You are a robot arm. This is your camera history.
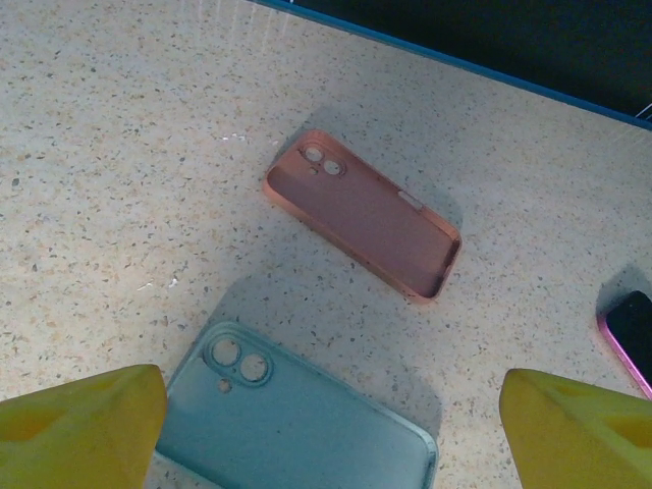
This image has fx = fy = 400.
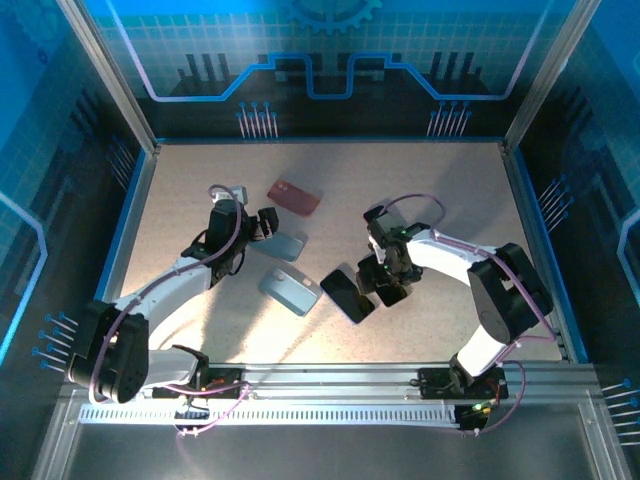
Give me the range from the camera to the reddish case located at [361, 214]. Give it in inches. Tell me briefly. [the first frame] Maybe 11.7 inches.
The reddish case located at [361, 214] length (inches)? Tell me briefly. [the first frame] Probably 6.0 inches.
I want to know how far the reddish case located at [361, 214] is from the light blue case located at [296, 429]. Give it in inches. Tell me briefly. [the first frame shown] Just about 6.1 inches.
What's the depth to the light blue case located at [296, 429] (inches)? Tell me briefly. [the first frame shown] 8.5 inches.
